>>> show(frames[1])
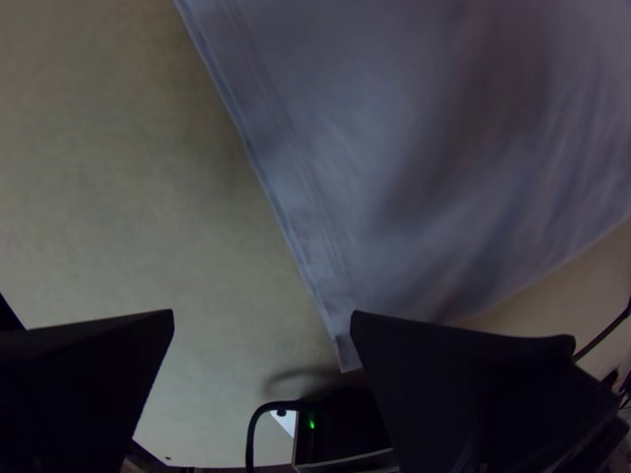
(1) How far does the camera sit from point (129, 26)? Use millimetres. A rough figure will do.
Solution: 99 millimetres
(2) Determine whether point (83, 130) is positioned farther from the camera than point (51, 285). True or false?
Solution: false
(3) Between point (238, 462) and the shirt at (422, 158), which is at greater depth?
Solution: point (238, 462)
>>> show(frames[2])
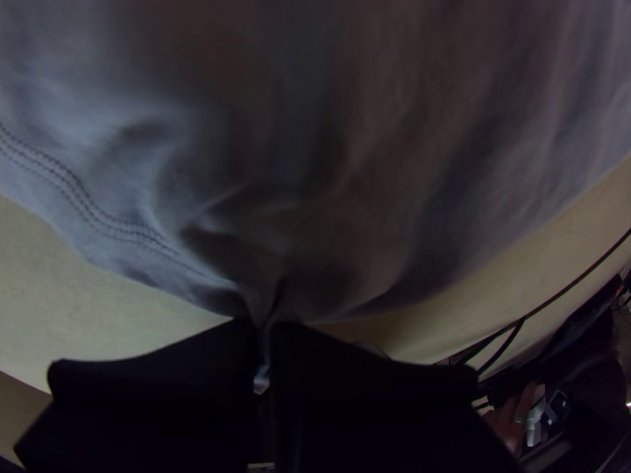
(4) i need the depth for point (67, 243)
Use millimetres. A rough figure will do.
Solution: 69 millimetres
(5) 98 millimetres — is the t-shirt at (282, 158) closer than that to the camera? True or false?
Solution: true
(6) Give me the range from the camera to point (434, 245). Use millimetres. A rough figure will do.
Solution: 102 millimetres
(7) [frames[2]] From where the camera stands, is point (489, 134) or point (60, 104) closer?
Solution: point (60, 104)
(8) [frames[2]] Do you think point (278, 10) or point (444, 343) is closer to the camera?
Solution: point (278, 10)
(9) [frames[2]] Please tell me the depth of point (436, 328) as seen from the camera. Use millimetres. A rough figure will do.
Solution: 157 millimetres
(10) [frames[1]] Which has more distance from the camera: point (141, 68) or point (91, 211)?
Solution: point (91, 211)
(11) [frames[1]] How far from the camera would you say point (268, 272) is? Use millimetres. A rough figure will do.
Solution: 152 millimetres
